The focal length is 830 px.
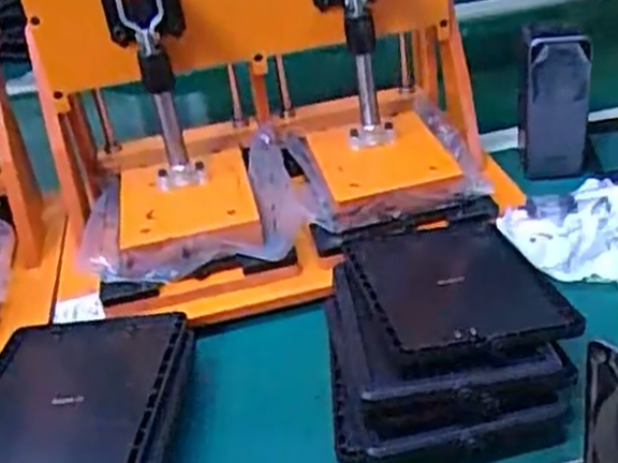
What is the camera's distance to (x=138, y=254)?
610 mm

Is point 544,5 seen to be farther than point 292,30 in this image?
Yes

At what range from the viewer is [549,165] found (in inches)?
29.59

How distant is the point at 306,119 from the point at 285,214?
0.547ft

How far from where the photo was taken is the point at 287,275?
2.051ft

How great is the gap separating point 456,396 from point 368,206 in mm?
205

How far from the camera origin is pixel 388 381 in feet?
1.545

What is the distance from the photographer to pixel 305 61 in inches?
29.29

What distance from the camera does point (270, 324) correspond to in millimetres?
613

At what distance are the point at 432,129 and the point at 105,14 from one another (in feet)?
0.938

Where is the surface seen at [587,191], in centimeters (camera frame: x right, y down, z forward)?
(22.6, -3.3, 65.8)

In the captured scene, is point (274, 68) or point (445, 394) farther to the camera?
point (274, 68)

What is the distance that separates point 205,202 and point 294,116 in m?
0.153

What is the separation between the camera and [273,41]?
0.690 m

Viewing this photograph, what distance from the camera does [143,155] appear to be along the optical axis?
29.06 inches

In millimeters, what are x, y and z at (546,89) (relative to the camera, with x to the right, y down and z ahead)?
(204, -122, 696)

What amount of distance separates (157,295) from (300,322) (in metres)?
0.106

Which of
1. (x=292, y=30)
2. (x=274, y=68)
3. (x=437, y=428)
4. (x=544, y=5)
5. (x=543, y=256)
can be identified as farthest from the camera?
(x=544, y=5)

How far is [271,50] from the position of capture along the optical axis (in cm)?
69.8

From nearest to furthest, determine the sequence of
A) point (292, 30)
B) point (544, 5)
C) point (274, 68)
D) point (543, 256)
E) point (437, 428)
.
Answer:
point (437, 428), point (543, 256), point (292, 30), point (274, 68), point (544, 5)

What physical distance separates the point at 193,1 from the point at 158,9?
0.064 m

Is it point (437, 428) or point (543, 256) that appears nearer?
point (437, 428)

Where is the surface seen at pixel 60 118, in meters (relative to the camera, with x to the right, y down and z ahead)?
(-0.200, -0.092, 0.686)
